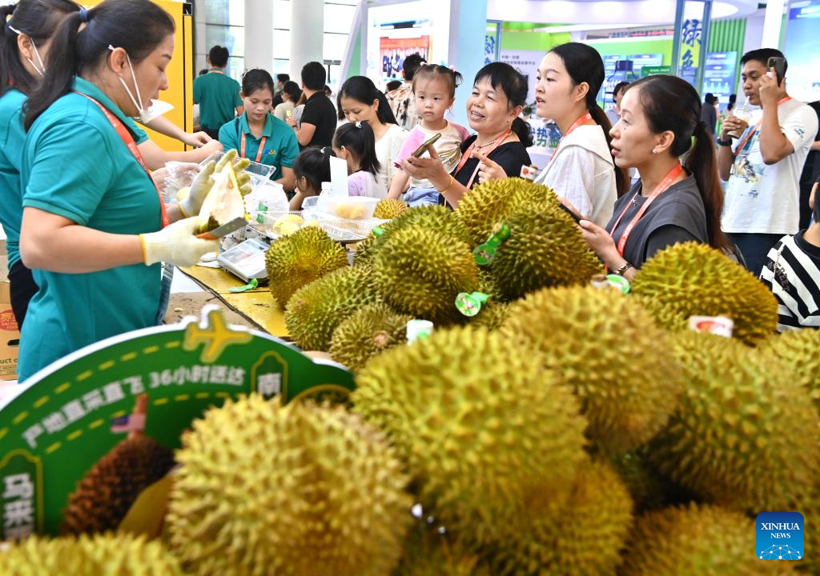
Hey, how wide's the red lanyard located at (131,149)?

Maybe 0.02 meters.

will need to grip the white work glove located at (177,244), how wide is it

roughly 0.08 meters

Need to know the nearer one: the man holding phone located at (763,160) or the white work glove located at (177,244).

It looks like the white work glove is nearer.

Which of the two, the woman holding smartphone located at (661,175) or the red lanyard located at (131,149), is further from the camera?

The woman holding smartphone is more distant.

